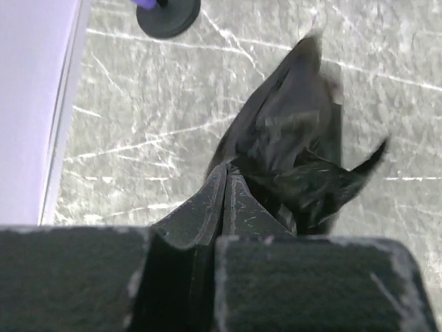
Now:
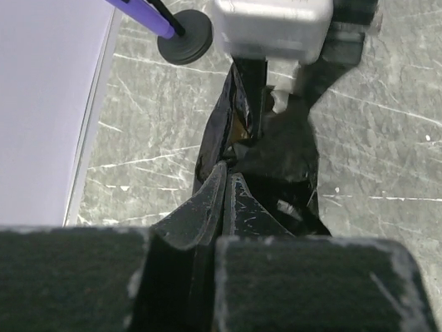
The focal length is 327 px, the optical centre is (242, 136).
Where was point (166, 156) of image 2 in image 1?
[153, 141]
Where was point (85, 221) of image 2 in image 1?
[64, 218]
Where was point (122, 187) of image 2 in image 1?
[104, 179]
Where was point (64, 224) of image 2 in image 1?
[40, 222]
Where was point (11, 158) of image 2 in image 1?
out of view
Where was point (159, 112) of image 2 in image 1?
[143, 93]
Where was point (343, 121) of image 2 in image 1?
[351, 95]
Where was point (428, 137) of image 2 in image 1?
out of view
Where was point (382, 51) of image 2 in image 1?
[391, 17]
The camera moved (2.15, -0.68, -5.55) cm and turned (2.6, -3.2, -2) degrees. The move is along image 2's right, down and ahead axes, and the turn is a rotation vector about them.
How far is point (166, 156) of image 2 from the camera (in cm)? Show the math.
In image 1: (153, 141)
Lens distortion: small
Without the rotation = (153, 141) rotated by (-2.6, 3.2, 2) degrees = (172, 153)
Parallax in x = 172 - 166 = 6 px, too small to triangulate
Depth: about 56.4 cm
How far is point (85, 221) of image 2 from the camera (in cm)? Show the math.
In image 1: (64, 218)
Lens distortion: small
Without the rotation = (64, 218) rotated by (-2.6, 3.2, 2) degrees = (82, 225)
Parallax in y = 225 - 221 = 4 px, too small to triangulate
Depth: about 57.4 cm
